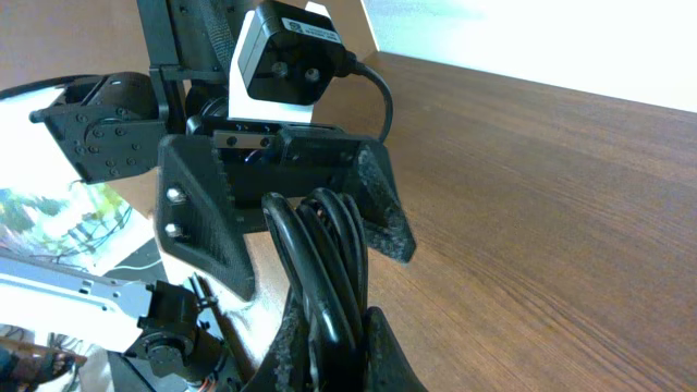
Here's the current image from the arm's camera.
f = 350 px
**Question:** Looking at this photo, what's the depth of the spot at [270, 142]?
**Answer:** Maybe 21 centimetres.

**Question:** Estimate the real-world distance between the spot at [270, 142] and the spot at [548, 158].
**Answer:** About 51 centimetres apart.

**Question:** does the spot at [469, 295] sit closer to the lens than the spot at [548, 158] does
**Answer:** yep

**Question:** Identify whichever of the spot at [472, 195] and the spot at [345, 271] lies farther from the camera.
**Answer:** It would be the spot at [472, 195].

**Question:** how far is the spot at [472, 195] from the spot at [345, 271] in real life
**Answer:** I'd say 52 centimetres.

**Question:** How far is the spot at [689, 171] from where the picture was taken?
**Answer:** The camera is 47 centimetres from the spot at [689, 171].

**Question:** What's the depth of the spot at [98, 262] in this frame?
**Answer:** Roughly 242 centimetres.

